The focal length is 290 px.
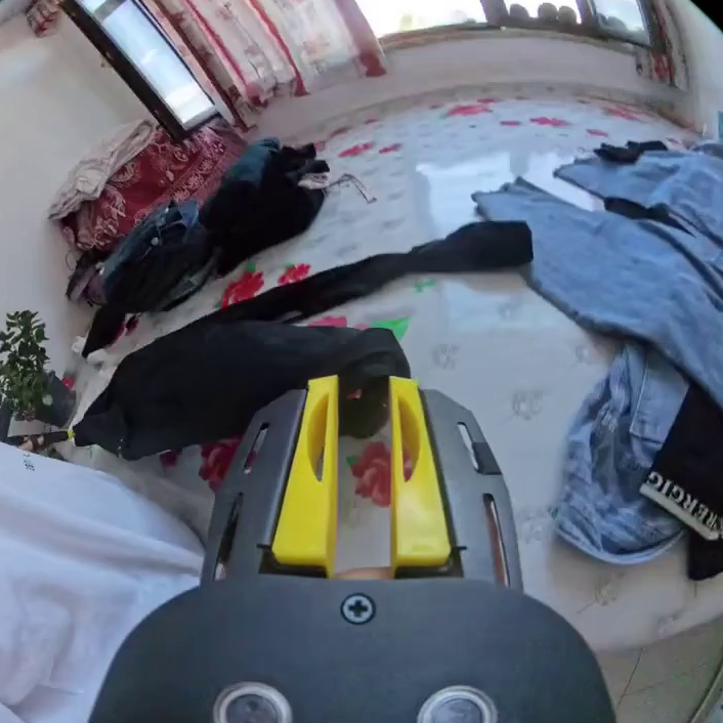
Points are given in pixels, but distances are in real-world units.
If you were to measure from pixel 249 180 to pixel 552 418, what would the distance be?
0.80m

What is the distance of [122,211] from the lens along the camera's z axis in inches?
40.31

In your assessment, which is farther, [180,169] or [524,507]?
[180,169]

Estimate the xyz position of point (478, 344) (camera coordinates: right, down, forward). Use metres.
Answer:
(0.173, -0.027, 0.407)

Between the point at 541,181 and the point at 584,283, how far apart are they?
39.7cm

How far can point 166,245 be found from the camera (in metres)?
0.72

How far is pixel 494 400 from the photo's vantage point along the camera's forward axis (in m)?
0.35

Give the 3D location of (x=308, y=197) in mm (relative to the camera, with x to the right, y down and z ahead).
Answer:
(-142, -464, 735)

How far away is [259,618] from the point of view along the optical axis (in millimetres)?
37

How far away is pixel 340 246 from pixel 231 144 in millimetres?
1753

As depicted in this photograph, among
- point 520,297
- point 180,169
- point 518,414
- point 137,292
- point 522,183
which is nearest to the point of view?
point 518,414

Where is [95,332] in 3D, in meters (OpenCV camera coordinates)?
(-1.278, -0.172, 1.027)

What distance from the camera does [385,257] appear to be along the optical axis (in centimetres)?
55.5

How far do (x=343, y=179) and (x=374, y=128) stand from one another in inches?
25.61

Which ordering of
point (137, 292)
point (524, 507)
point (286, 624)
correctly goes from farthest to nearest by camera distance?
1. point (137, 292)
2. point (524, 507)
3. point (286, 624)

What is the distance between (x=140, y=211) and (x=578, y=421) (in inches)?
72.08

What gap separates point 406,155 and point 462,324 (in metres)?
0.82

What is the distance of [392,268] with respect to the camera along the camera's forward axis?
0.54 m

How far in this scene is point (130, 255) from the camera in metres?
0.68

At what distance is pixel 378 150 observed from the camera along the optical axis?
100.3 centimetres

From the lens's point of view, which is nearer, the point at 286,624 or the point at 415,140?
the point at 286,624

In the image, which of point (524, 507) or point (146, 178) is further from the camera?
point (146, 178)

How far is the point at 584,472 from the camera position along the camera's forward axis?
238 millimetres
